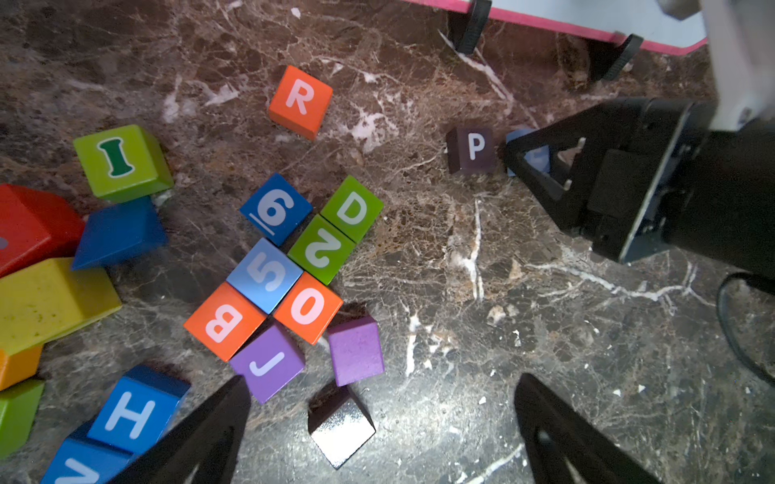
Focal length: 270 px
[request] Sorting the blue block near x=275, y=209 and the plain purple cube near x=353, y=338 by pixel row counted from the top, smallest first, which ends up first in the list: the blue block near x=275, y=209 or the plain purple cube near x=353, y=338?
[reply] the blue block
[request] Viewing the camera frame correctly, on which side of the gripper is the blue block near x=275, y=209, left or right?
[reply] left
